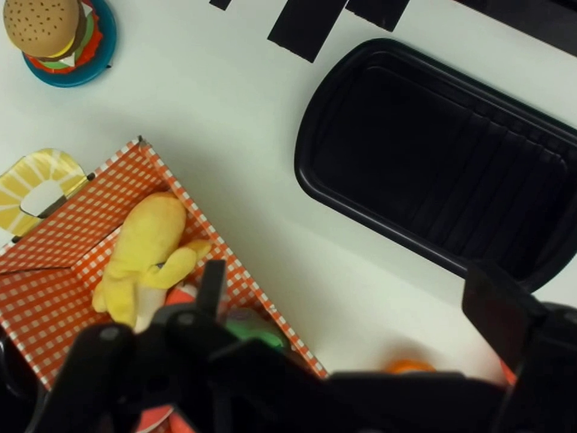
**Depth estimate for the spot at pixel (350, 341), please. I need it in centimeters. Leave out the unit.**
42.1

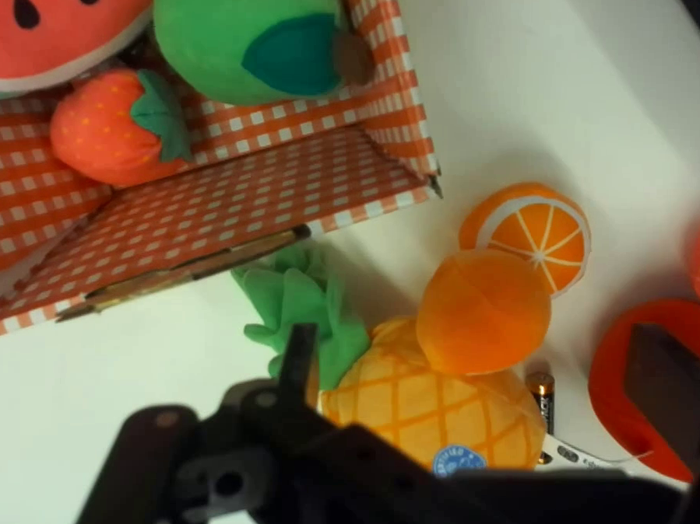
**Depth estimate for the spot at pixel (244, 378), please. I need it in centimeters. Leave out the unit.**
31.3

